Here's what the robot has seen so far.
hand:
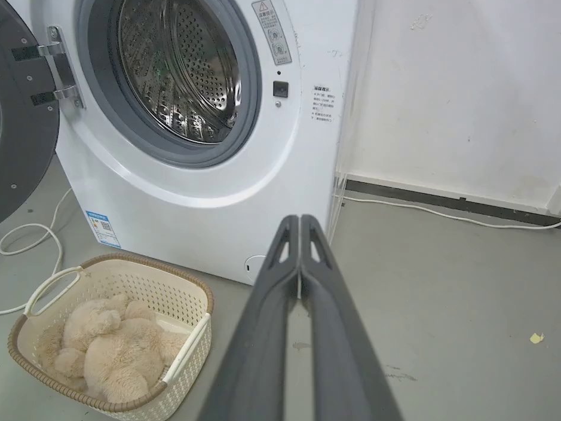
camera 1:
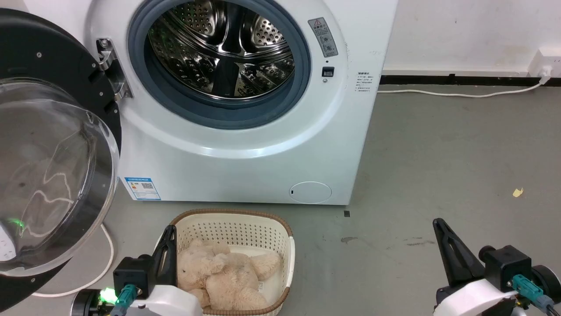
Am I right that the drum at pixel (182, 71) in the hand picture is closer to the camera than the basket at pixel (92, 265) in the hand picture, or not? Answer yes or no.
no

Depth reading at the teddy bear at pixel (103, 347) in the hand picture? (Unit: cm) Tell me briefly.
Close to 49.6cm.

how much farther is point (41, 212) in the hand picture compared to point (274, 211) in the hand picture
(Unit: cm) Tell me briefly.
43.0cm.

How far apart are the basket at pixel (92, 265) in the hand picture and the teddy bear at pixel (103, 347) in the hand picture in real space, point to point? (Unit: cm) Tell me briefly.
roughly 17.0cm

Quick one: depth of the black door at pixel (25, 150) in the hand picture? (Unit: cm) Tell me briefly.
Somewhere near 51.9cm.

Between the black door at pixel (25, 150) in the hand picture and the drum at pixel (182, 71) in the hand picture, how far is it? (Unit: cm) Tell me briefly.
Straight line: 36.9cm.

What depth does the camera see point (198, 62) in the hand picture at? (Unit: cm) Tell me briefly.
Somewhere near 75.4cm.

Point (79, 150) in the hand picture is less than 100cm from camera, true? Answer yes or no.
yes

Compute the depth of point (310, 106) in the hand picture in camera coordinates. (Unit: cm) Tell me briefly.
Its depth is about 40.9cm.

